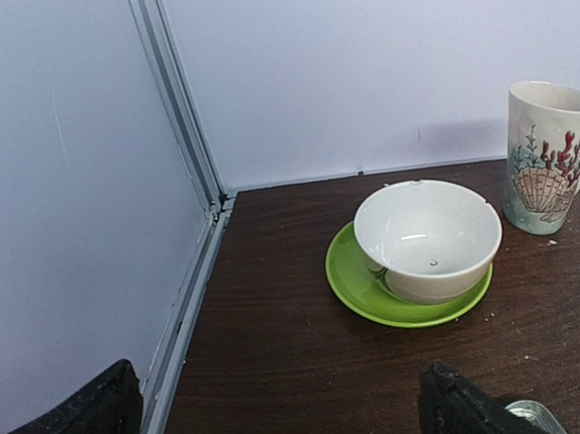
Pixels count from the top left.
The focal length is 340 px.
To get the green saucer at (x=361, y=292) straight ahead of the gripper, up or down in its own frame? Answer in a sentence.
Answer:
To aim directly at the green saucer at (x=361, y=292), the end effector must shift, in its own frame, down.
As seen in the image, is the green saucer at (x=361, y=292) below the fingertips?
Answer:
No.
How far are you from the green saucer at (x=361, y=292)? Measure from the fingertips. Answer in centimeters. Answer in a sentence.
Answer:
The green saucer at (x=361, y=292) sits 19.7cm from the gripper's fingertips.
